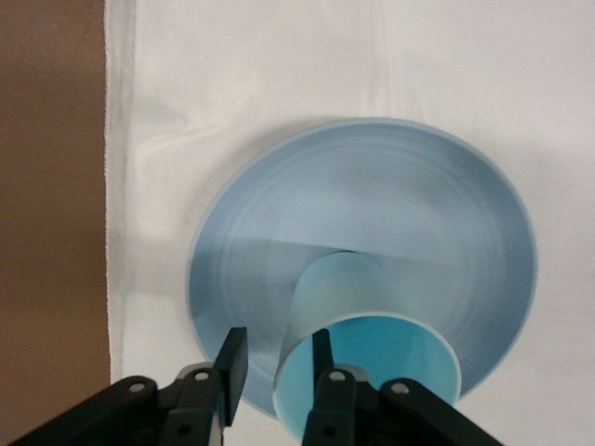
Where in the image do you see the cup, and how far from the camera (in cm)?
(363, 308), 13.7 cm

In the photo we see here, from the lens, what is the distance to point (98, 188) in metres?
0.20

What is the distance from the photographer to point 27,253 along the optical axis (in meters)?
0.21

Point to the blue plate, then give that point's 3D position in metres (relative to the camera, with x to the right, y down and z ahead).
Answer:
[390,185], at (0.051, -0.024, 0.204)

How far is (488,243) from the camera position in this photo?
217 millimetres

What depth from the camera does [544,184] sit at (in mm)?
213

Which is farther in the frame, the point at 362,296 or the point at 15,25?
the point at 15,25

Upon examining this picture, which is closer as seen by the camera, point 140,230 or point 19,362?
point 140,230

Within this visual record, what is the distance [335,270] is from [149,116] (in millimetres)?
128

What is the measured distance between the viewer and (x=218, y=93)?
189mm

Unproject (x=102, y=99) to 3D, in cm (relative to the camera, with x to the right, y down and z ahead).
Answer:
(-10.3, -6.7, 18.7)

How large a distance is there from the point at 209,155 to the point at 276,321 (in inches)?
4.26

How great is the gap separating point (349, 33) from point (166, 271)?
0.17 meters

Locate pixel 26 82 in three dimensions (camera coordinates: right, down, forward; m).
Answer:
(-0.140, -0.074, 0.183)

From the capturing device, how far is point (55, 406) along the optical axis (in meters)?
0.24

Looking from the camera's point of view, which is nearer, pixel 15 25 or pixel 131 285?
pixel 15 25

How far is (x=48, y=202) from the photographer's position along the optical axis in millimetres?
202

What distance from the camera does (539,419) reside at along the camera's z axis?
0.27m

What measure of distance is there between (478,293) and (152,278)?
0.20 m
